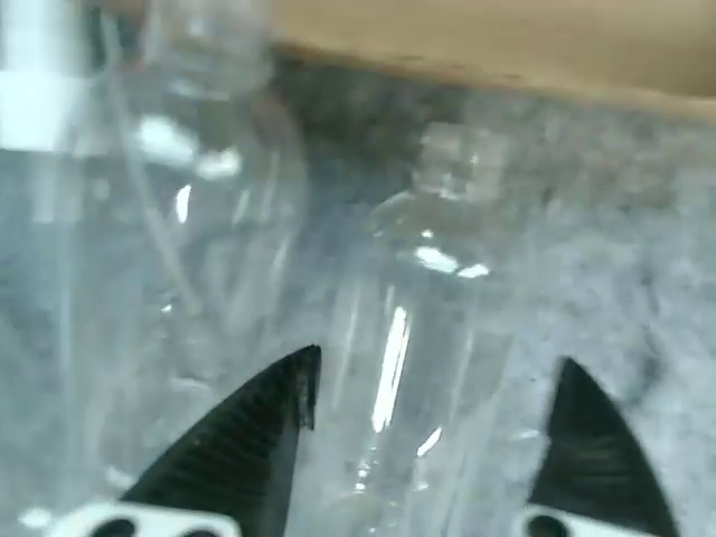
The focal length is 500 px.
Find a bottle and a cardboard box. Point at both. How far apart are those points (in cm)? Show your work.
Bottle: at (180, 190), depth ≈ 12.8 cm
Cardboard box: at (632, 53), depth ≈ 11.1 cm
Gap across the image ≈ 10.9 cm
Depth gap = 12.8 − 11.1 = 1.7 cm
Straight-line distance = √(gap across the image² + depth gap²) = √(10.9² + 1.7²) = 11.0 cm
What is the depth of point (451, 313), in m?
0.133
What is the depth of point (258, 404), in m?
0.097
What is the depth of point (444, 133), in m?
0.121
